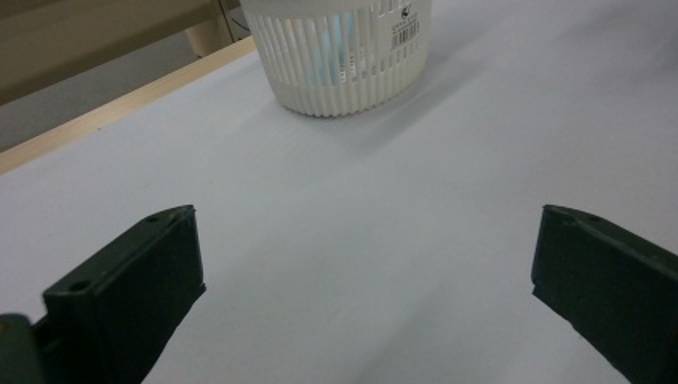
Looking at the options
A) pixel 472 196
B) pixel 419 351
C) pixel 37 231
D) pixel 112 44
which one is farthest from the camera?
pixel 112 44

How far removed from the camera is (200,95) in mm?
352

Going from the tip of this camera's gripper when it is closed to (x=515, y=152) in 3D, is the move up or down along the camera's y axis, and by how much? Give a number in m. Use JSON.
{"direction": "up", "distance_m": 0.034}

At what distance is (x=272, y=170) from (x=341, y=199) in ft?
0.204

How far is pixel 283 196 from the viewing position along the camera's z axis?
238mm

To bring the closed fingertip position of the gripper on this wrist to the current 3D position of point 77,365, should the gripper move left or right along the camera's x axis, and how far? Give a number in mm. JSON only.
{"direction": "left", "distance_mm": 55}

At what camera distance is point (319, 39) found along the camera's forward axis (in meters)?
0.235

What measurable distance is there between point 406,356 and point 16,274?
249 millimetres

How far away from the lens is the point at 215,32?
1.699 metres

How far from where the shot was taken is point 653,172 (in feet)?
0.681

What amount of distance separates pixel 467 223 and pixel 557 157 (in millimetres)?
83

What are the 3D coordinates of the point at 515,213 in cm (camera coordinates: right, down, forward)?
(10.3, 1.2, 20.2)

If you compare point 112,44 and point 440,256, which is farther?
point 112,44

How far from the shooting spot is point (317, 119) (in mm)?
294

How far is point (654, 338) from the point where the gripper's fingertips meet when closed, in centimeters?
7.2

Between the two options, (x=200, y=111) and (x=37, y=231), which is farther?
(x=200, y=111)

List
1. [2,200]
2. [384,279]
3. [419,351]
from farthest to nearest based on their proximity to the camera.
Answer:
[2,200], [384,279], [419,351]

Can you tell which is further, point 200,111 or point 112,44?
point 112,44

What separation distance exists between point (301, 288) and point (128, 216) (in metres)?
0.145

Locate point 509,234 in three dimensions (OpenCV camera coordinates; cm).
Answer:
(9.5, 2.3, 19.3)

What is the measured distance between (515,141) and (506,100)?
5.2 centimetres

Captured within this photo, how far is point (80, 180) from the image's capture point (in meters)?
0.282

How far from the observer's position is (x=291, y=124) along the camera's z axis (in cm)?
29.5

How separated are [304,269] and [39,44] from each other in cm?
149.6

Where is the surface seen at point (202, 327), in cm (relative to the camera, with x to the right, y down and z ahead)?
(-7.2, 7.0, 18.0)

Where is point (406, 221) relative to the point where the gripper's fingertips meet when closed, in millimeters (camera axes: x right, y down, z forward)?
(31, 10, 96)

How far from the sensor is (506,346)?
15.5 centimetres
